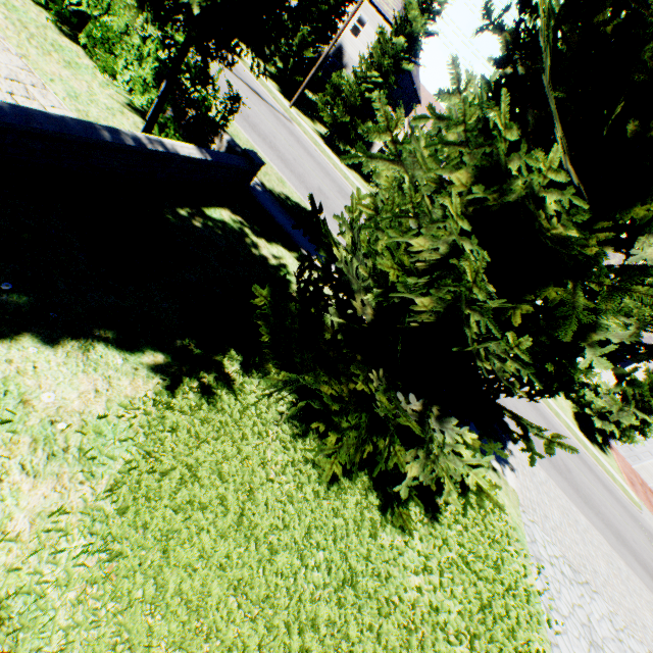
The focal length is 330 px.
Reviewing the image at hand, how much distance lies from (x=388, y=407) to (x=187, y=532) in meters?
2.43

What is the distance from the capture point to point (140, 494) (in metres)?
2.93

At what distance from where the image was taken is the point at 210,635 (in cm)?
270

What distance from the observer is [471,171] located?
2.98 meters

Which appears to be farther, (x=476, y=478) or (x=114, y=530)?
(x=476, y=478)

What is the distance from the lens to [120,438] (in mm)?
3145

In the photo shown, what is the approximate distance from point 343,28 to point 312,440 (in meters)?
23.4

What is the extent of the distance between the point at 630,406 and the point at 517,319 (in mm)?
26757

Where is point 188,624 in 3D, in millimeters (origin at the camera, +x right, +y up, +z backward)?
(-1112, -2399, -2625)

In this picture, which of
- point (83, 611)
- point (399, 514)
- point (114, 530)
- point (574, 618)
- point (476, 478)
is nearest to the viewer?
point (83, 611)

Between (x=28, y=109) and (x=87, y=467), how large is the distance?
13.3ft

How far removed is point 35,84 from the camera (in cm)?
543

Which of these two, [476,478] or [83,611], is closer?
[83,611]

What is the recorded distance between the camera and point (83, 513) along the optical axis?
2633mm

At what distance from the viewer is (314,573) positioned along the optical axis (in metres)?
3.65

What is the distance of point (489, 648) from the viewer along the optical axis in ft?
15.6

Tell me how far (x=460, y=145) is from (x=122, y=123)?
6.79 metres

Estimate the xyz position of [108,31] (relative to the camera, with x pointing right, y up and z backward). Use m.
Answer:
(-4.32, 5.86, -6.47)

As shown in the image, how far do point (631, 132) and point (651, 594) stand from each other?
674 inches

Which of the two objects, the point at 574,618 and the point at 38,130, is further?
the point at 574,618

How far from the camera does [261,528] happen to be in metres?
3.51

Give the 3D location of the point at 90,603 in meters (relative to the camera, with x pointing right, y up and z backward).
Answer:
(-1.71, -2.01, -2.37)

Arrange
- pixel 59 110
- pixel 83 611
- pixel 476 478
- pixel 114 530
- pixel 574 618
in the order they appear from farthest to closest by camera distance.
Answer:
pixel 574 618 > pixel 59 110 > pixel 476 478 > pixel 114 530 > pixel 83 611
